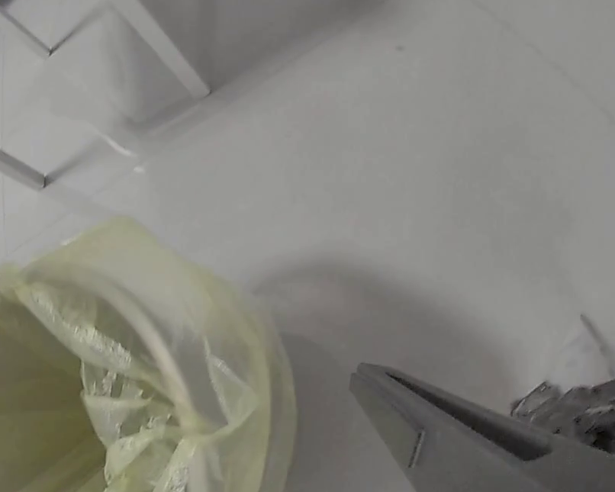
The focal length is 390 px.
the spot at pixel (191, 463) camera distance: 0.150 m.
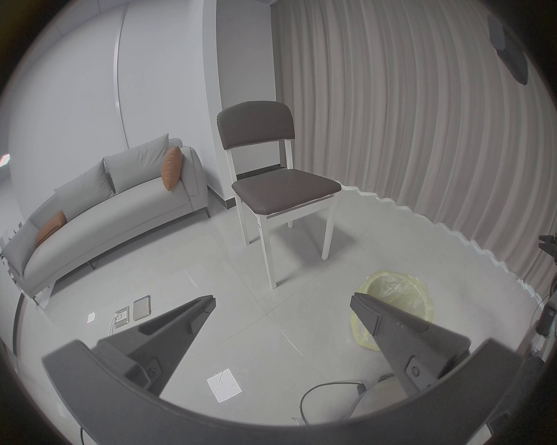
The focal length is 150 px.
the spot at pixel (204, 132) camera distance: 1.118 m.
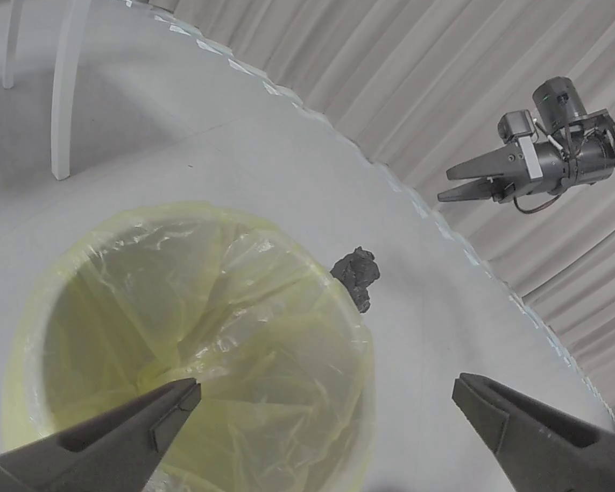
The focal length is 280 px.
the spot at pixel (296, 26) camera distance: 1.048 m.
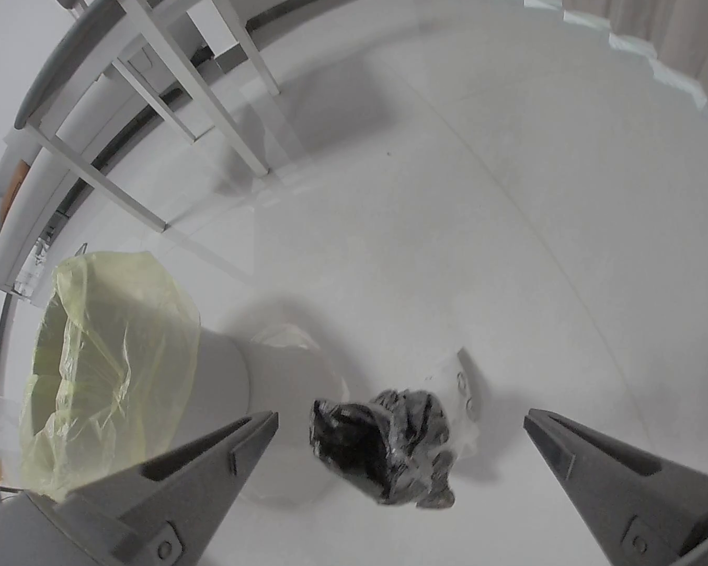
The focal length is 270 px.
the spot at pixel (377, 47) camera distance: 0.651 m.
